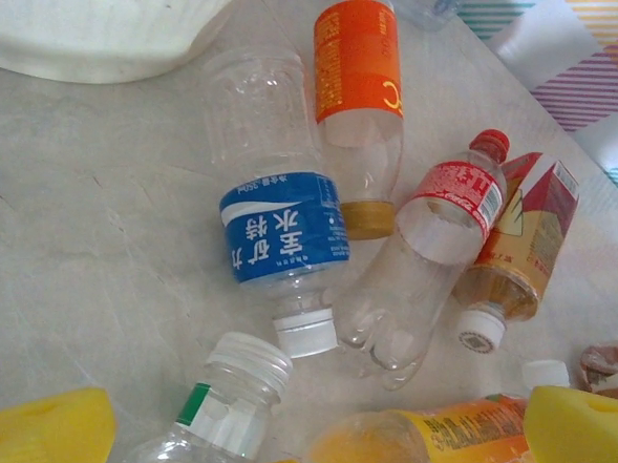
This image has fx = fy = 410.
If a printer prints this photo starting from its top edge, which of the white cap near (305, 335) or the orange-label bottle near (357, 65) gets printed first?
The orange-label bottle.
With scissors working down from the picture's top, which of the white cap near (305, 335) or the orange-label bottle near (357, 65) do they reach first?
The orange-label bottle.
